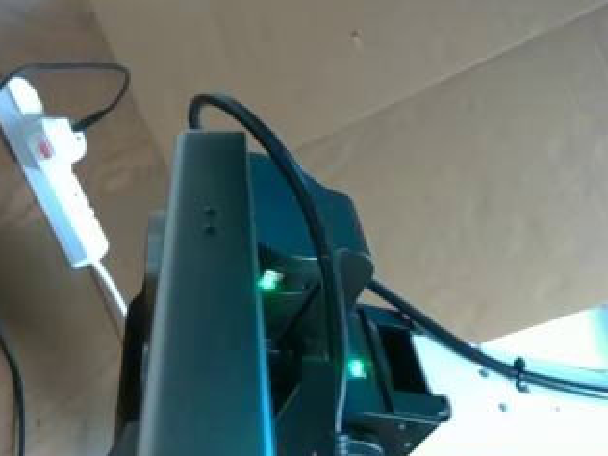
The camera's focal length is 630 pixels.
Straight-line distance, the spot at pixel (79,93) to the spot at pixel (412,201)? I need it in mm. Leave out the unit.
539

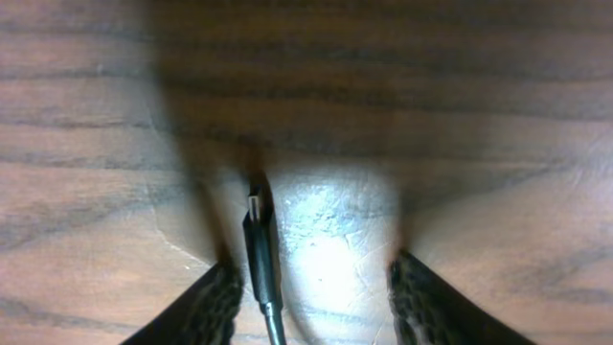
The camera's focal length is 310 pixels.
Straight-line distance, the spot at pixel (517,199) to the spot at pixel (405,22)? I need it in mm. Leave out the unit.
57

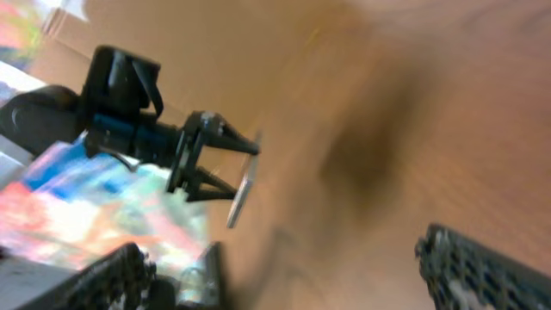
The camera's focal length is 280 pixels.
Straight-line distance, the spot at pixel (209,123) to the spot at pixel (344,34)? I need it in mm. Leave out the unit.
523

